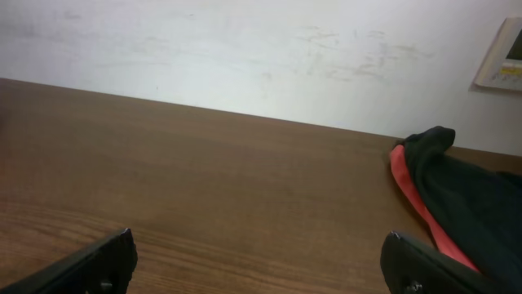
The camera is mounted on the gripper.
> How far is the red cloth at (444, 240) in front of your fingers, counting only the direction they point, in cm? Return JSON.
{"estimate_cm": 17.8}
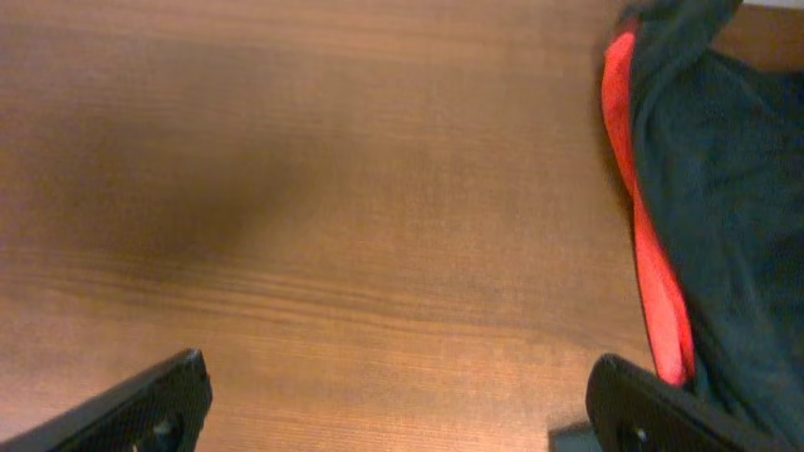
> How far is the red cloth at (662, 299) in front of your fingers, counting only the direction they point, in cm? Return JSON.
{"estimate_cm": 20.3}
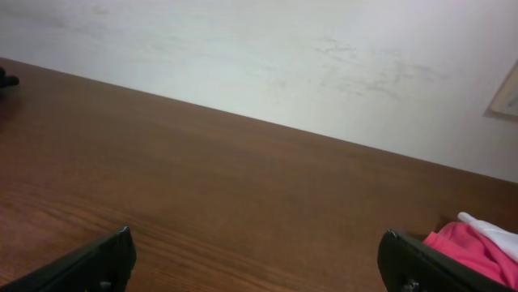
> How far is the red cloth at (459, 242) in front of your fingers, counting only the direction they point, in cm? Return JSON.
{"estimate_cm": 19.4}
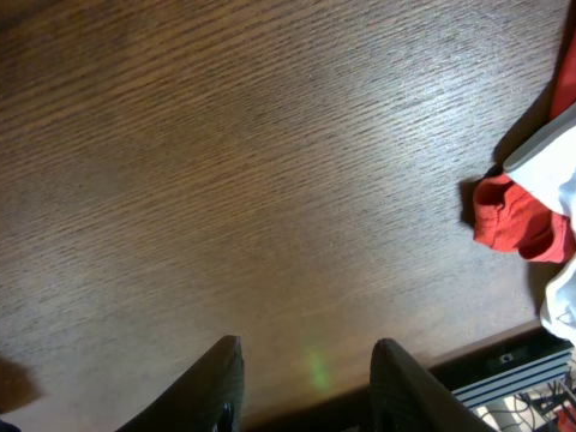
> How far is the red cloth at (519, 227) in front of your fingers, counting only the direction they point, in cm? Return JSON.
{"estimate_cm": 10.5}
